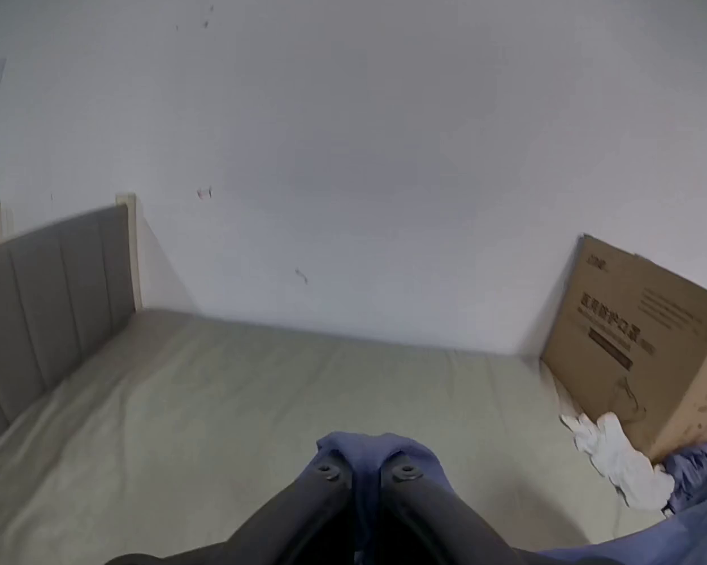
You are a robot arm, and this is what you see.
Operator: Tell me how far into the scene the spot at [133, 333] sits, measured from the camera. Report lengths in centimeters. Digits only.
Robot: 81.0
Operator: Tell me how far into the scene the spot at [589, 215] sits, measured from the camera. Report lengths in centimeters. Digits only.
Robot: 90.8
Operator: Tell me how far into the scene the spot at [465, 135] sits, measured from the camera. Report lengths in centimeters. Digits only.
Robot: 84.6
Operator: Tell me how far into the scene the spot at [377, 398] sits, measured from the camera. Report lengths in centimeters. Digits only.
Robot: 73.1
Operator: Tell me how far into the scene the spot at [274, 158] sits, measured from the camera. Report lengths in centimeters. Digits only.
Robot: 87.0
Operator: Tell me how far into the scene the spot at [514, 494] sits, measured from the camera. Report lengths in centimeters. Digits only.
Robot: 47.6
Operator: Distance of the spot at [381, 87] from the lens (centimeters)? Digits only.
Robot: 80.5
